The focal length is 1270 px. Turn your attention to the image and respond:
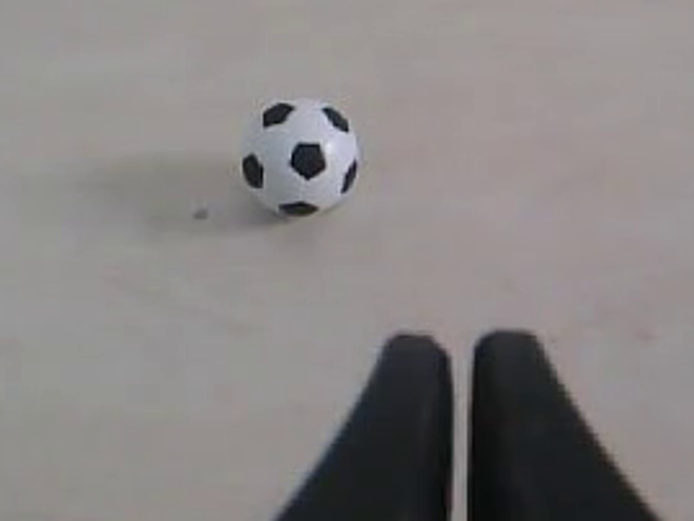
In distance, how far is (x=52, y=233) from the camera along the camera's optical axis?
1.356 ft

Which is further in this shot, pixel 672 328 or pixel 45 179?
pixel 45 179

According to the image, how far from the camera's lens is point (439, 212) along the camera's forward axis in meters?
0.393

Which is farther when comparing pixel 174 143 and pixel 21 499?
pixel 174 143

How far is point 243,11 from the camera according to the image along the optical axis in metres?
0.493

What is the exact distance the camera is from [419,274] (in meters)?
0.375

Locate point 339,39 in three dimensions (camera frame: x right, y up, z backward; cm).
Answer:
(-0.3, 8.2, -47.0)

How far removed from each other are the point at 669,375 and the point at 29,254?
0.651ft

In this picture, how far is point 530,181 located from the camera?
15.63 inches

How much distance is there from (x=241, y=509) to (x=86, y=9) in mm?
256

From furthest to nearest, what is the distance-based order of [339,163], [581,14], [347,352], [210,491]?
[581,14] > [339,163] > [347,352] > [210,491]

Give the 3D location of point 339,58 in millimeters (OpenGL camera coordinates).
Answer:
(-3, 74, -462)

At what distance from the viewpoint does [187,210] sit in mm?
412

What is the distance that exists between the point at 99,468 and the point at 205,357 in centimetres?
4.1

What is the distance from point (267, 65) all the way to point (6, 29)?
114mm

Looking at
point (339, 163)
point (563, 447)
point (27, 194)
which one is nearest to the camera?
point (563, 447)

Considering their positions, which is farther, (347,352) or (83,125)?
(83,125)

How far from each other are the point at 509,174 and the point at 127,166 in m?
0.128

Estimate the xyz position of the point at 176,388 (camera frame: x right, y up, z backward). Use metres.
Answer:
(-0.045, -0.034, -0.358)

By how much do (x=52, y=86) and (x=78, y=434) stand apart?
0.168 m

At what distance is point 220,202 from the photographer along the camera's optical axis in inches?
16.21

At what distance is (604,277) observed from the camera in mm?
363

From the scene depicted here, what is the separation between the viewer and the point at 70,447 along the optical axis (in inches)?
13.76
